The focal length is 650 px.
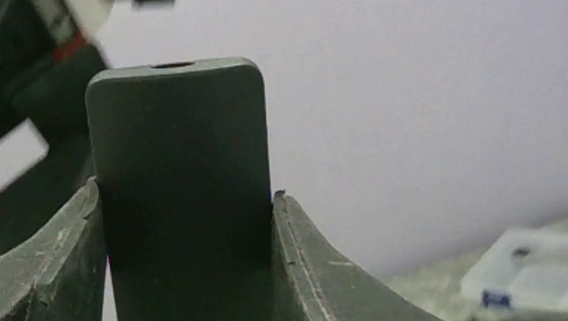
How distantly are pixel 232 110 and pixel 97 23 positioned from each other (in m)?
0.206

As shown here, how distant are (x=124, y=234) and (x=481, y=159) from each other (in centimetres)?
75.5

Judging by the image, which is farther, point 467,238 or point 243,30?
point 467,238

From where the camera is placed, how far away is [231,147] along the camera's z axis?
134 millimetres

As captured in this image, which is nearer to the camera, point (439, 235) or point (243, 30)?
point (243, 30)

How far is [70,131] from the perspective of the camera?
315 mm

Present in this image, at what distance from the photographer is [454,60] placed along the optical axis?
0.794 m

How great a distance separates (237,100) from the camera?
13.2cm

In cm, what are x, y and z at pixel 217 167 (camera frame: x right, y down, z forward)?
(-1.4, 0.1, 13.4)

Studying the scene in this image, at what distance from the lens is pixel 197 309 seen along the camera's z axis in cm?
14.3

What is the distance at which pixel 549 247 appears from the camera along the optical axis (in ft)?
2.481

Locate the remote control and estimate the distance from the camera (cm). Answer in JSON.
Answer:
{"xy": [183, 262], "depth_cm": 13.9}

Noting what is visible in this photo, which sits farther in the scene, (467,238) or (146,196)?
(467,238)

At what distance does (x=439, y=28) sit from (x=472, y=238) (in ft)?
0.894

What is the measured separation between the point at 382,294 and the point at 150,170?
6.1cm

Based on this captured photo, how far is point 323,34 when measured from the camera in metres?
0.739

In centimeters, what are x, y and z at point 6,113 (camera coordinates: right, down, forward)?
(-13.6, -2.3, 30.2)

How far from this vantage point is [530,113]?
842 mm
